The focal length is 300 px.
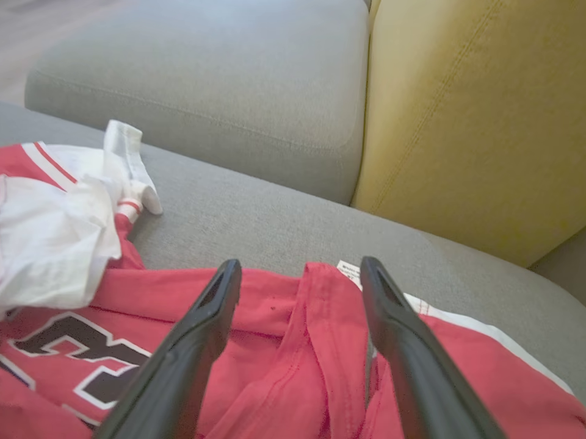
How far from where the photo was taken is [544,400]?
0.17 meters

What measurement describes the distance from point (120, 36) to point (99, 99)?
0.469ft

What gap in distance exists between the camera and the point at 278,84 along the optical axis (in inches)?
20.06

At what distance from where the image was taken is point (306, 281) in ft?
0.68

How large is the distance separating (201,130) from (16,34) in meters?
1.36

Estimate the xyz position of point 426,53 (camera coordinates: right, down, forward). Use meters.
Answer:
(0.153, -0.190, 0.354)

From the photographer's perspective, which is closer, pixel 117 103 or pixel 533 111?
pixel 533 111

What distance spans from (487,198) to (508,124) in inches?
3.93

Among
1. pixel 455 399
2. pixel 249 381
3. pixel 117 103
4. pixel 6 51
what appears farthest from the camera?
pixel 6 51

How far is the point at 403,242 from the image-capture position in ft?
1.03

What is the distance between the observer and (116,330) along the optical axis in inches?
6.54

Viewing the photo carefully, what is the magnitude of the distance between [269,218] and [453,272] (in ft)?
0.63

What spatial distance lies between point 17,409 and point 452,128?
414 mm

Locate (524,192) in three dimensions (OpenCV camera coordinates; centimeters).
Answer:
(28.7, -3.4, 36.8)

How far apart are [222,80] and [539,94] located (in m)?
0.41

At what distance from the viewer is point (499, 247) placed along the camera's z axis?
439mm

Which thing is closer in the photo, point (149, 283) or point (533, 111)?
point (149, 283)

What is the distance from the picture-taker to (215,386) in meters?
0.15

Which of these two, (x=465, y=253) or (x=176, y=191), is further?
(x=465, y=253)

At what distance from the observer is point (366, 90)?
678mm

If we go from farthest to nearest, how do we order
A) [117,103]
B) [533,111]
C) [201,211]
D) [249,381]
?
[117,103] > [533,111] > [201,211] > [249,381]

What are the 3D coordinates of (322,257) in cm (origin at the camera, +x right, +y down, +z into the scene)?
(2.6, 3.4, 26.2)

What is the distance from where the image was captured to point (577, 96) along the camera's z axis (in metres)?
0.29
